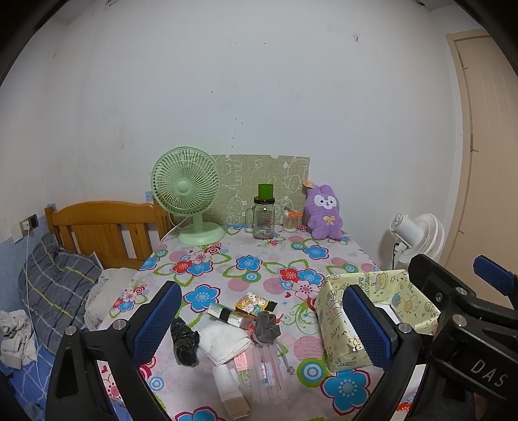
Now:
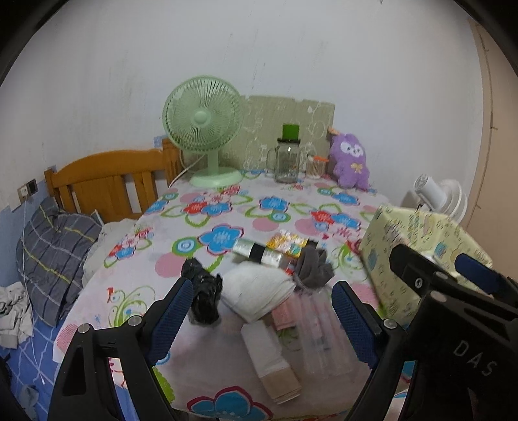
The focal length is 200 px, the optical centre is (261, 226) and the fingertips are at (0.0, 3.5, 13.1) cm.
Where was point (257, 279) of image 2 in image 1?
[223, 336]
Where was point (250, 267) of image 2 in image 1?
[220, 325]
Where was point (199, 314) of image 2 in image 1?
[182, 359]
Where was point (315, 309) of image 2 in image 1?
[263, 358]
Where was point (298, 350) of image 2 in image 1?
[250, 385]
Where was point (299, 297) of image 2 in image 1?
[254, 349]
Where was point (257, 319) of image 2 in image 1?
[222, 363]
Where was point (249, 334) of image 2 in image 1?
[216, 373]
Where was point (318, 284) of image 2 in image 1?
[267, 341]
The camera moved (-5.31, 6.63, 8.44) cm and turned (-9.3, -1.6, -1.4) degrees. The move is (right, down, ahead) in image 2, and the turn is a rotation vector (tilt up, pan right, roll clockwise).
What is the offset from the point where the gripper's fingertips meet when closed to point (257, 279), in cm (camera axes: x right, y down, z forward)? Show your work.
In image 1: (223, 336)
Lens distortion: too large to triangulate
Depth by eye ≈ 23.0 cm
Right of the camera ≈ -0.4 cm
Down from the camera ≈ 6.3 cm
Offset = (right, down, depth) − fingertips = (-0.4, 6.3, 23.0) − (0.0, 3.5, 13.1) = (-0.4, 2.8, 9.9) cm
Would closing now pinch that exact spot? no
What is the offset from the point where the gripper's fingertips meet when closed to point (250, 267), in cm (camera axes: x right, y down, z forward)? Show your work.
In image 1: (220, 325)
Lens distortion: too large to triangulate
Depth by eye ≈ 25.3 cm
Right of the camera = (x − centre x) × depth ÷ focal length = (250 − 261) × 25.3 ÷ 200 = -1.4 cm
Down from the camera = (y − centre y) × depth ÷ focal length = (267 − 226) × 25.3 ÷ 200 = 5.2 cm
Offset = (right, down, depth) − fingertips = (-1.4, 5.2, 25.3) − (0.0, 3.5, 13.1) = (-1.4, 1.7, 12.2) cm
Would closing now pinch that exact spot? no
